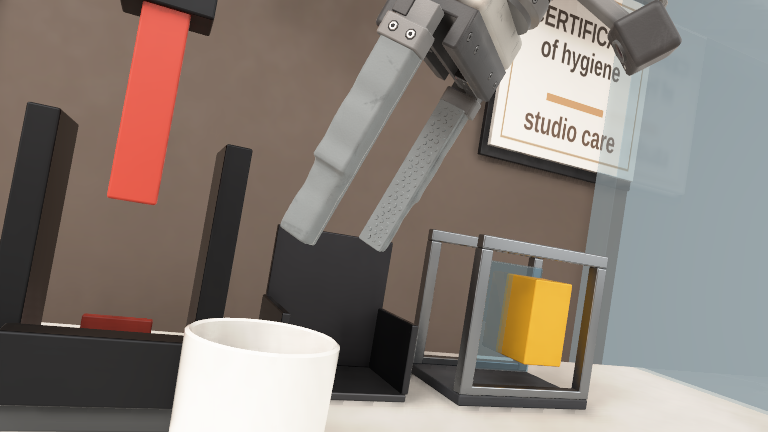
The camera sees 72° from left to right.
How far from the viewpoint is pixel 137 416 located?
0.370 m

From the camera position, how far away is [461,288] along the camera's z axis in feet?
3.481

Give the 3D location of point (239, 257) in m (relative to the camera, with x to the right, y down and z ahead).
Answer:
(-0.245, 0.070, 0.891)

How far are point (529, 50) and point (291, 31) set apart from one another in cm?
48.5

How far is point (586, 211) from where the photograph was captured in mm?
1181

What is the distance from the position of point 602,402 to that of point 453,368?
19.7 cm

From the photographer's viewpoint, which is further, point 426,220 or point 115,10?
point 426,220

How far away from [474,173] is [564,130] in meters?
0.225

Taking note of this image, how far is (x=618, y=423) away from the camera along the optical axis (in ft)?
1.949

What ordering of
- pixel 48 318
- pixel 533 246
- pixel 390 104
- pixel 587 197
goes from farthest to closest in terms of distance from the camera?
pixel 587 197, pixel 48 318, pixel 533 246, pixel 390 104

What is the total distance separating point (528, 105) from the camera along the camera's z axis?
3.529 feet

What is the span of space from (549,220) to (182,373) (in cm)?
98.1

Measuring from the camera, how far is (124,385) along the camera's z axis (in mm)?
348

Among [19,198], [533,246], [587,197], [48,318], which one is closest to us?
[19,198]

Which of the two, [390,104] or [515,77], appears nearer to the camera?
[390,104]

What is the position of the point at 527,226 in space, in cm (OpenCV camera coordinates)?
(30.6, 2.2, 112.0)

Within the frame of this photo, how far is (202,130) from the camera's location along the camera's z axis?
863 millimetres

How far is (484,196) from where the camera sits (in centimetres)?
107.6

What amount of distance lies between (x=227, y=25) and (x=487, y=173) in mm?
563

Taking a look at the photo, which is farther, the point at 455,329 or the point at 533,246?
the point at 455,329

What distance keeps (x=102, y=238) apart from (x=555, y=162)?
2.848 feet

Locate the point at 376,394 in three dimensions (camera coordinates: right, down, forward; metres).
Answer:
(-0.008, 0.179, 0.528)

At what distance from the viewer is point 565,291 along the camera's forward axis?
629mm
